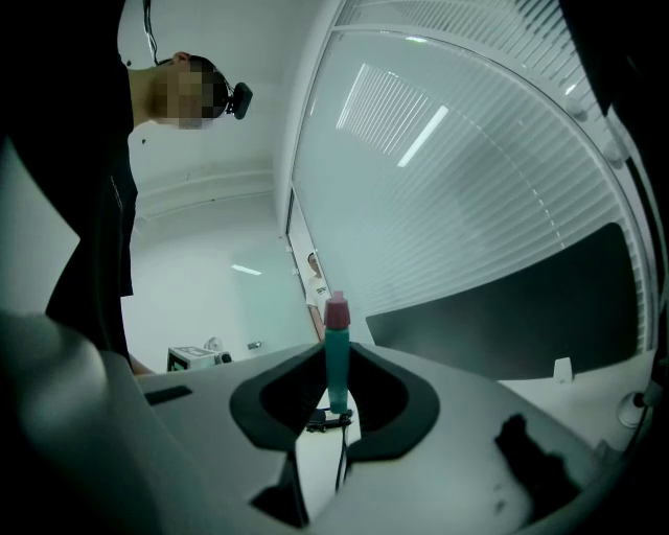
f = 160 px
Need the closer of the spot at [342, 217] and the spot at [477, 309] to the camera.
spot at [477, 309]
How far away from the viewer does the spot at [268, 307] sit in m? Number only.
1.742
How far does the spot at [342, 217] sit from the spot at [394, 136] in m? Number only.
0.436
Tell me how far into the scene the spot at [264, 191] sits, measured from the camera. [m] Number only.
2.316
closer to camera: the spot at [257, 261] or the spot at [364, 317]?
spot at [364, 317]
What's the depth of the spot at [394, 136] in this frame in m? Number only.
0.396
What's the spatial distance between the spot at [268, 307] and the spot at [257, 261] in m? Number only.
0.614
